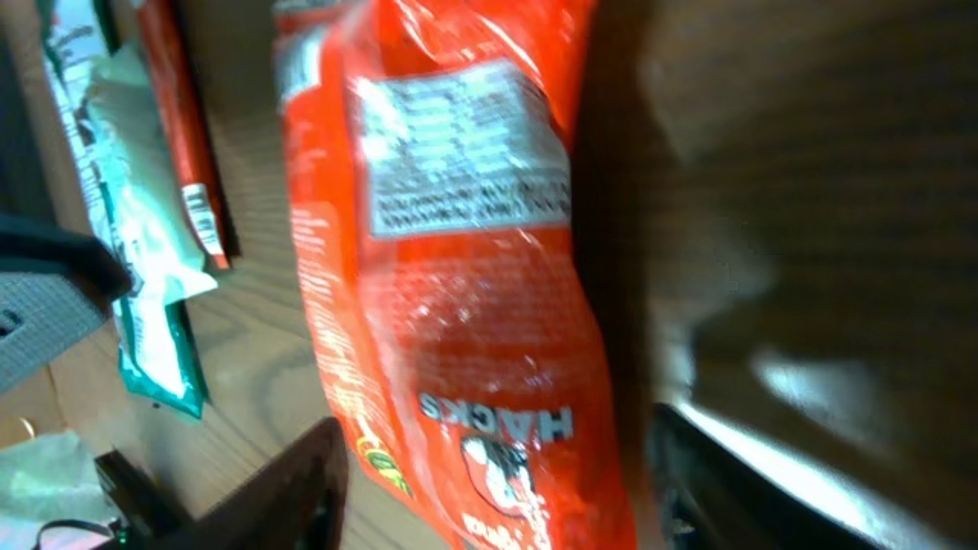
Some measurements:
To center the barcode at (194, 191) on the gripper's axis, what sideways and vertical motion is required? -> Left 0.133 metres, then up 0.012 metres.
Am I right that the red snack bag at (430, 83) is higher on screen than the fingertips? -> Yes.
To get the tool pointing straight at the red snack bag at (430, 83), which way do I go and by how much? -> Left 0.010 metres, then up 0.065 metres.
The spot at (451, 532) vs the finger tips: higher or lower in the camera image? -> Lower.
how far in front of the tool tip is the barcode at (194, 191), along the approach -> 0.146 metres.
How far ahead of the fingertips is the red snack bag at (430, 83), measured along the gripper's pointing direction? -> 0.023 metres.
